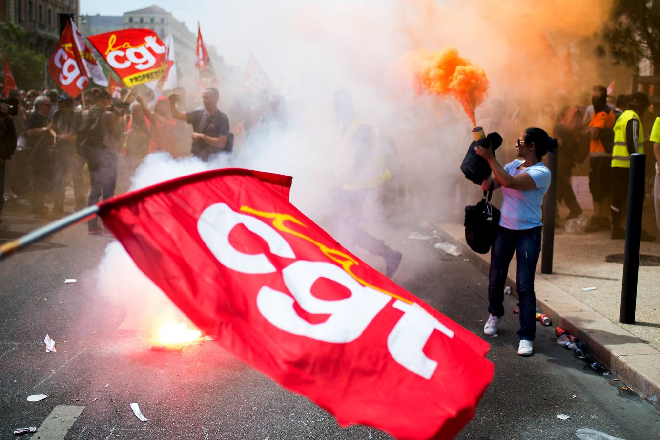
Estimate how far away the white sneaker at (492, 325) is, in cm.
484.8
